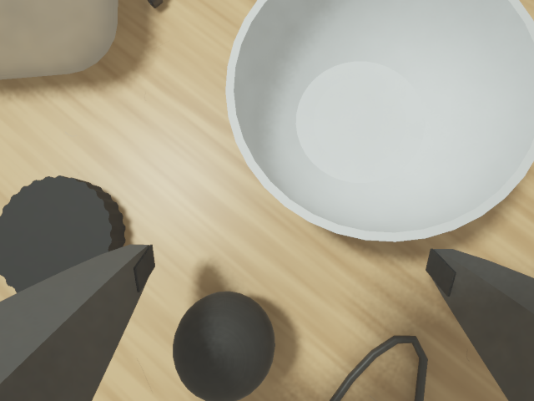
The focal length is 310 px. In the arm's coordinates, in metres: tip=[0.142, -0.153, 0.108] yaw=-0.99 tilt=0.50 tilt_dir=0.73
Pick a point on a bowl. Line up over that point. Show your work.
Bowl: at (385, 109)
Going straight down, the gripper lands at: (291, 253)
Error right in the image ≈ 0.044 m
Error up in the image ≈ 0.068 m
Image right, in the arm's axes = (cos(yaw), sin(yaw)) = (cos(-0.99), sin(-0.99)) = (0.549, -0.836)
Image up, in the arm's axes = (-sin(yaw), cos(yaw)) = (0.836, 0.549)
Move = error right * image right + error up * image up = 0.044 * (0.549, -0.836) + 0.068 * (0.836, 0.549) = (0.081, 0.001) m
Target = tip + move = (0.142, -0.153) + (0.081, 0.001) = (0.223, -0.152) m
Length of the move = sqrt(0.081^2 + 0.001^2) = 0.081 m
Lined up to begin with (within 0.02 m)? 0.081 >= 0.02, so no
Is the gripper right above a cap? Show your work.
Cap: at (56, 229)
Going straight down, the gripper lands at: (291, 253)
Error right in the image ≈ -0.107 m
Error up in the image ≈ 0.010 m
Image right, in the arm's axes = (cos(yaw), sin(yaw)) = (cos(-0.99), sin(-0.99)) = (0.549, -0.836)
Image up, in the arm's axes = (-sin(yaw), cos(yaw)) = (0.836, 0.549)
Move = error right * image right + error up * image up = -0.107 * (0.549, -0.836) + 0.010 * (0.836, 0.549) = (-0.050, 0.095) m
Target = tip + move = (0.142, -0.153) + (-0.050, 0.095) = (0.092, -0.058) m
Length of the move = sqrt((-0.050)^2 + 0.095^2) = 0.107 m
Lined up (within 0.02 m)? 0.107 >= 0.02, so no
